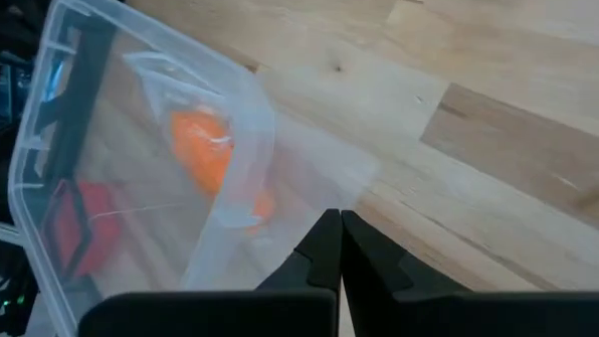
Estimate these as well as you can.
the surface at column 407, row 244 camera depth (centimetres): 22.5
the surface at column 438, row 148 distance to camera (centimetres): 21.7
depth reading for the surface at column 369, row 145 (centimetres): 24.8
